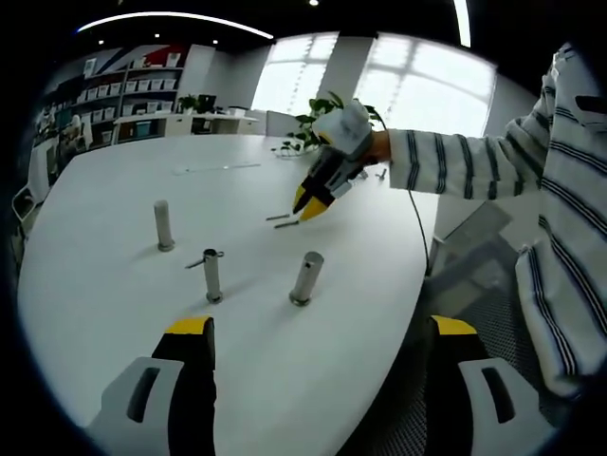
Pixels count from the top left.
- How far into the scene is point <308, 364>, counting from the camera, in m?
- 0.159 metres
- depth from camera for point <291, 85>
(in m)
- 2.801 metres
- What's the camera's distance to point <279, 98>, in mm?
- 3022 millimetres
